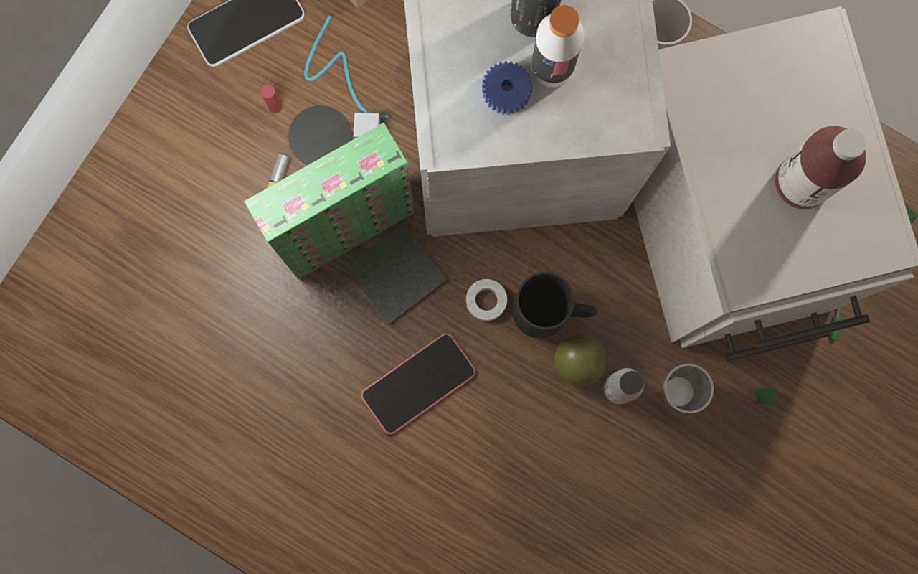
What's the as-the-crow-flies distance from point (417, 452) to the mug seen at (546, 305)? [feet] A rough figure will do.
1 foot.

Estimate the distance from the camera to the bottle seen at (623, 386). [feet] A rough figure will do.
5 feet.

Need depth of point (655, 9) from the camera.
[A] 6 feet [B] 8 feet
A

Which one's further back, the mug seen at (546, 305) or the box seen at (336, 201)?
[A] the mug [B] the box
A

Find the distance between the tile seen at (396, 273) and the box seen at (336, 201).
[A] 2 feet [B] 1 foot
B

